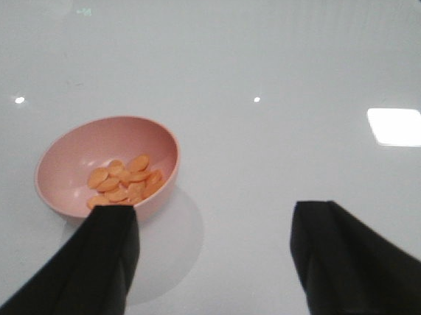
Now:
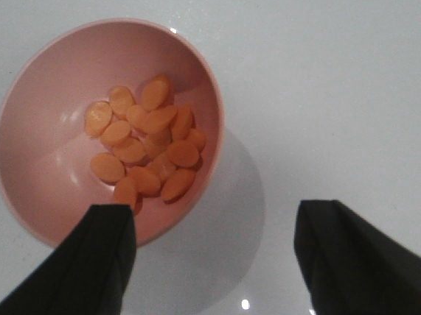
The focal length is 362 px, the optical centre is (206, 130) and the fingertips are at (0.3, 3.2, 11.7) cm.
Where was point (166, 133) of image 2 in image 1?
[142, 185]
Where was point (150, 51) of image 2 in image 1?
[140, 137]
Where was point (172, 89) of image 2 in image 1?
[150, 163]
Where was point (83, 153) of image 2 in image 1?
[84, 195]
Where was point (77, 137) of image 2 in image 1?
[82, 186]
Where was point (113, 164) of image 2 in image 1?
[103, 201]
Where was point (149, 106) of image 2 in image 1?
[133, 170]
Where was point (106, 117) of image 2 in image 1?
[103, 176]
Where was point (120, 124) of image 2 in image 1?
[112, 179]
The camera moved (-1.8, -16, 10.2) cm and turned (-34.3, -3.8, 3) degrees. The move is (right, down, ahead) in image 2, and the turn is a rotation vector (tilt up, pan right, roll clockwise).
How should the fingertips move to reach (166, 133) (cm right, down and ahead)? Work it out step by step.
Match in image 1: (142, 185)
Lens distortion: small
With the camera's turn undone = (142, 185) rotated by (34.3, 3.8, -3) degrees = (159, -40)
Parallax in y = -40 − 133 = -173 px
Pixels from centre = -40 − 130 = -170 px
Depth = (focal length × move down − pixels from centre × move ahead) ÷ parallax = (362 × (-16) − (-170) × 10.2) ÷ (-173) = (-5792 − (-1734)) ÷ (-173) = -4058 ÷ (-173) = 23.5 cm
Right of the camera = (x − centre x) × depth ÷ focal length = (166 − 206) × 23.5 ÷ 362 = -2.6 cm
Down from the camera = (y − centre y) × depth ÷ focal length = (133 − 130) × 23.5 ÷ 362 = 0.2 cm
Offset = (right, down, depth) − fingertips = (-2.6, 0.2, 23.5) − (0.3, 3.2, 11.7) = (-2.9, -3.0, 11.8) cm
Between the fingers? no
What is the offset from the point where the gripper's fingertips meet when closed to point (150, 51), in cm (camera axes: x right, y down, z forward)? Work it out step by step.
Match in image 1: (140, 137)
Lens distortion: small
With the camera's turn undone = (140, 137) rotated by (34.3, 3.8, -3) degrees = (149, -102)
Parallax in y = -102 − 51 = -153 px
Pixels from centre = -102 − 130 = -232 px
Depth = (focal length × move down − pixels from centre × move ahead) ÷ parallax = (362 × (-16) − (-232) × 10.2) ÷ (-153) = (-5792 − (-2366.4)) ÷ (-153) = -3425.6 ÷ (-153) = 22.4 cm
Right of the camera = (x − centre x) × depth ÷ focal length = (150 − 206) × 22.4 ÷ 362 = -3.5 cm
Down from the camera = (y − centre y) × depth ÷ focal length = (51 − 130) × 22.4 ÷ 362 = -4.9 cm
Offset = (right, down, depth) − fingertips = (-3.5, -4.9, 22.4) − (0.3, 3.2, 11.7) = (-3.8, -8.1, 10.7) cm
Between the fingers? no
